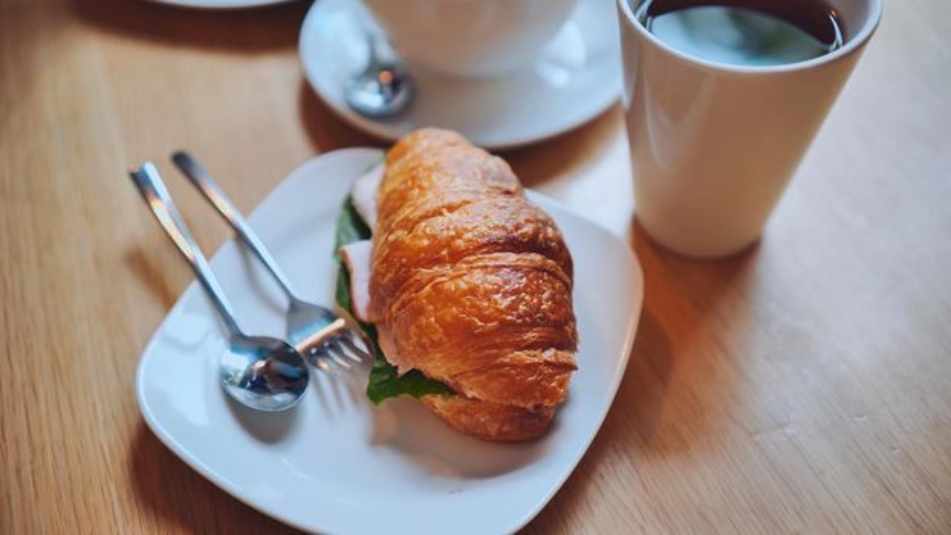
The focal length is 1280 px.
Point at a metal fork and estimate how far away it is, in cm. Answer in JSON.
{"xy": [301, 312], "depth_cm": 55.7}
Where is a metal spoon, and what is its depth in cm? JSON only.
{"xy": [245, 355], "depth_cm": 53.4}
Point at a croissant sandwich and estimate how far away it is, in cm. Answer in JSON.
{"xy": [460, 288], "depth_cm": 50.3}
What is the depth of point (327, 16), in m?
0.678
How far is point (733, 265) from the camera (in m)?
0.580
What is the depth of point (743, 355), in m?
0.546
